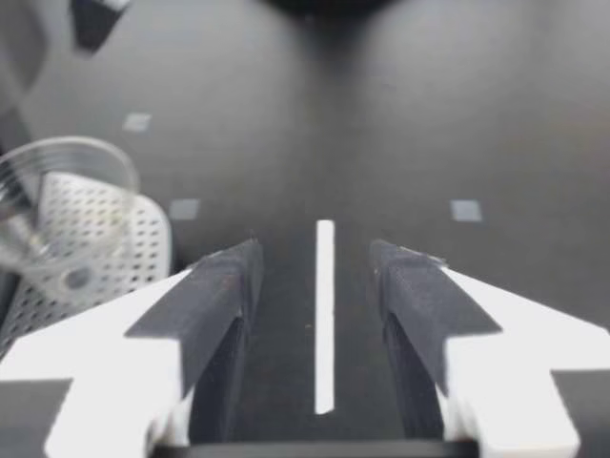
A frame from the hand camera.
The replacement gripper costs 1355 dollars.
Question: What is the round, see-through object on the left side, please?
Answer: A clear round container

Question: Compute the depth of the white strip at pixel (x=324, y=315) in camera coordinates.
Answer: 38.9 centimetres

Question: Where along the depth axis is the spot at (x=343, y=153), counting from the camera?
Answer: 47.1 centimetres

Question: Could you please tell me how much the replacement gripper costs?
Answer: The replacement gripper costs 1355 dollars.

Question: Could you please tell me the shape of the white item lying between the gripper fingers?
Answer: A long, thin rectangle

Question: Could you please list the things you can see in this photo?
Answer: I can see a dark tabletop with a white strip and small grey squares on it, a clear round container, a light perforated object, and two gripper fingers.

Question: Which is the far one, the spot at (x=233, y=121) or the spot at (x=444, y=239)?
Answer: the spot at (x=233, y=121)

